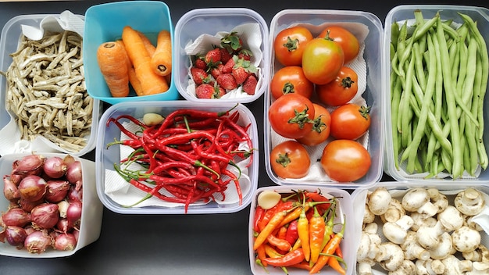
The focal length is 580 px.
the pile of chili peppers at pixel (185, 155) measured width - 0.178 m
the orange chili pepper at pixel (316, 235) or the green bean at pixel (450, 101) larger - the green bean
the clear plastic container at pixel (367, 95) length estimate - 0.234 m
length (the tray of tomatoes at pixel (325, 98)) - 0.223 m
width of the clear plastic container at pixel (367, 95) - 0.156 m
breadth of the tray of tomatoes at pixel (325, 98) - 0.149 m
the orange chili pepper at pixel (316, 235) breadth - 0.017 m
